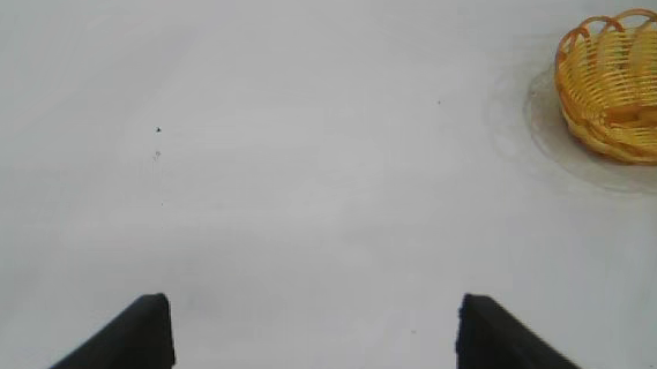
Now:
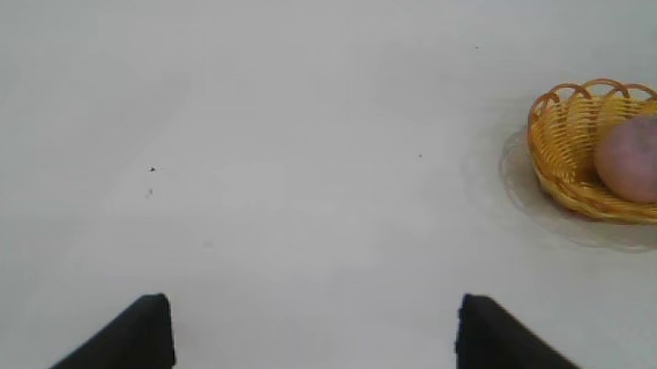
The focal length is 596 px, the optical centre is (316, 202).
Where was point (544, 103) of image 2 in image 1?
[572, 39]
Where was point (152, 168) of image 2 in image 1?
[158, 129]
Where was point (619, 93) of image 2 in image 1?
[654, 25]
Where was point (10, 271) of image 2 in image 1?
[19, 242]
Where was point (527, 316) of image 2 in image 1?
[554, 269]
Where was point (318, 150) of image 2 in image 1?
[329, 101]
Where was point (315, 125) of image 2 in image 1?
[326, 73]
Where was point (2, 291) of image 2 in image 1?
[12, 262]
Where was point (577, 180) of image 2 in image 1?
[608, 121]
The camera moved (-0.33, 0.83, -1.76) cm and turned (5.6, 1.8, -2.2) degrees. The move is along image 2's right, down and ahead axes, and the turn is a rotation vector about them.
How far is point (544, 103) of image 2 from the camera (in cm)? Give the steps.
In image 1: (572, 39)
Lens distortion: small
Without the rotation = (572, 39) rotated by (-5.6, -1.8, 2.2) degrees = (550, 111)
Shift in y = 111 - 103 = 8 px, too small to triangulate
Estimated depth: about 41.9 cm
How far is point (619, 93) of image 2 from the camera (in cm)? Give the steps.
In image 1: (654, 25)
Lens distortion: small
Without the rotation = (654, 25) rotated by (-5.6, -1.8, 2.2) degrees = (628, 101)
Shift in x = 628 - 619 = 9 px, too small to triangulate
Estimated depth: about 45.5 cm
